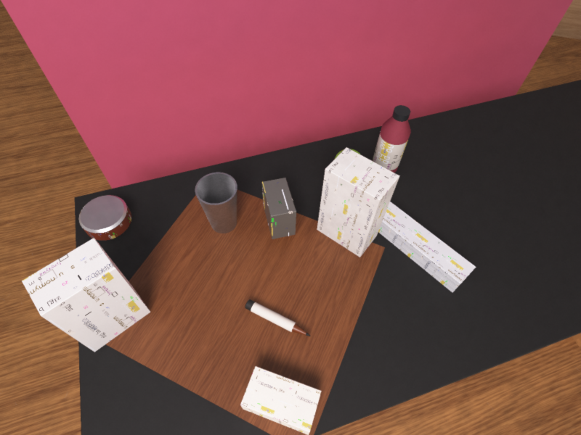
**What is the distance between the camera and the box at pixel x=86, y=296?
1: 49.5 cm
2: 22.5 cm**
1: 49.5 cm

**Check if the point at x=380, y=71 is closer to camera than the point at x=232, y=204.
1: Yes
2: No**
2: No

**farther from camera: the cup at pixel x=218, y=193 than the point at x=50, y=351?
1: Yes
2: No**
2: No

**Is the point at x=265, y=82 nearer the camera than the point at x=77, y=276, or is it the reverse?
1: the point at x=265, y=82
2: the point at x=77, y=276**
2: the point at x=77, y=276

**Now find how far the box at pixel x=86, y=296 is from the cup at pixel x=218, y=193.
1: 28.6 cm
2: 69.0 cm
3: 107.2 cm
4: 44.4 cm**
1: 28.6 cm

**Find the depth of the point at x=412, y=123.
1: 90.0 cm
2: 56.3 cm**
1: 90.0 cm

